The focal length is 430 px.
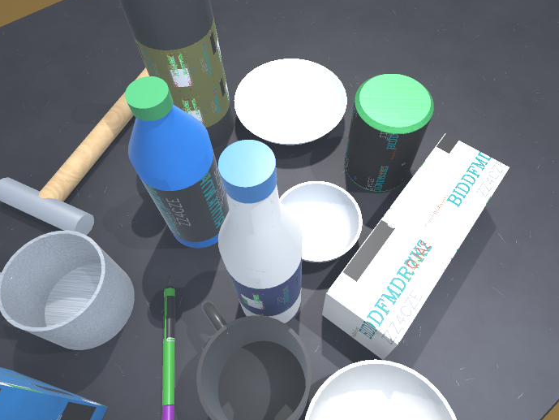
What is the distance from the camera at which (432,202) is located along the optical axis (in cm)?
39.4

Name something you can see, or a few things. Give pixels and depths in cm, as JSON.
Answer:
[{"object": "hammer", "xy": [67, 176], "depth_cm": 47.9}, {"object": "box", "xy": [412, 245], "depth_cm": 37.5}, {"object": "bottle", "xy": [176, 163], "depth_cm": 33.4}]

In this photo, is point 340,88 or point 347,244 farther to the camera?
point 340,88

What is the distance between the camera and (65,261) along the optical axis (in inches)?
16.91

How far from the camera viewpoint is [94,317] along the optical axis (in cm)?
37.0

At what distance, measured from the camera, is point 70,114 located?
552 millimetres

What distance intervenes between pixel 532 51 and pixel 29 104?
66.8cm

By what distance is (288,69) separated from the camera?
21.51 inches

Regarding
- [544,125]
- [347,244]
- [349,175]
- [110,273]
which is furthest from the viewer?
[544,125]

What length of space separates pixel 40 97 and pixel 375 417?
21.40 inches

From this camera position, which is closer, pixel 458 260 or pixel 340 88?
pixel 458 260

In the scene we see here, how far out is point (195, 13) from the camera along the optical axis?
368 mm

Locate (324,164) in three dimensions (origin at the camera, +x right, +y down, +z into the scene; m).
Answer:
(0.053, -0.053, 0.502)

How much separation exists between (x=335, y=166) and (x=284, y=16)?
27.0cm

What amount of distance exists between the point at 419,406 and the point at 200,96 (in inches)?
13.86

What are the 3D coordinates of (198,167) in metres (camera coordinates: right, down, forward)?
(-0.064, -0.034, 0.347)

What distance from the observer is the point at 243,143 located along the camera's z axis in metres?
0.233

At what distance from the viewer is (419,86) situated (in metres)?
0.409
